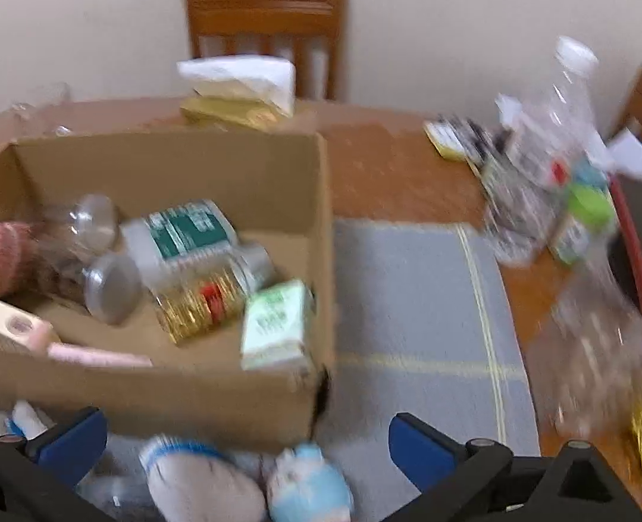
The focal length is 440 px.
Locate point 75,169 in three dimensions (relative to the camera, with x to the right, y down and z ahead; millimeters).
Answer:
(-217, -88, 349)

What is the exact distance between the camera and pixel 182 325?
30.7 centimetres

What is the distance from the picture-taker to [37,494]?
55 millimetres

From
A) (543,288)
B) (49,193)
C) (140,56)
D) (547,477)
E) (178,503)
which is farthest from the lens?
(140,56)

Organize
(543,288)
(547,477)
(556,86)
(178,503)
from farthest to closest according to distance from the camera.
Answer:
(543,288) → (556,86) → (178,503) → (547,477)

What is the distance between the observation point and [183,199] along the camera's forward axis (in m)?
0.38

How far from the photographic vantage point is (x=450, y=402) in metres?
0.30

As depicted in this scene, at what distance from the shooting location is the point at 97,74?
108.3cm

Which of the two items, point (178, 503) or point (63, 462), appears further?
point (178, 503)

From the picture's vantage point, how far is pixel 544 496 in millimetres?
65

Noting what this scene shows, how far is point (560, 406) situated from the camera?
283 mm

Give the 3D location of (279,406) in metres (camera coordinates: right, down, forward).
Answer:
(-0.018, 0.066, 0.195)

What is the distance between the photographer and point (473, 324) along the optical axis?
0.35 metres

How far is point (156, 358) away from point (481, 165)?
0.45 metres

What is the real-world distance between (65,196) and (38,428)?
250 millimetres

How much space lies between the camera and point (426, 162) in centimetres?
53.9

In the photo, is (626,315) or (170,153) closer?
(626,315)

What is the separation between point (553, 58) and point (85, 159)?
1.20 m

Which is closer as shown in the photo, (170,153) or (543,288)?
(170,153)

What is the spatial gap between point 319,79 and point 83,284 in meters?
0.95

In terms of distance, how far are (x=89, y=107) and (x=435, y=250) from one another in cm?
56.6

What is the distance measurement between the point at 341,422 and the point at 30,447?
227mm

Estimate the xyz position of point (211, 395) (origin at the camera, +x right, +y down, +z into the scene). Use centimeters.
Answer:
(-4.8, 6.0, 18.7)
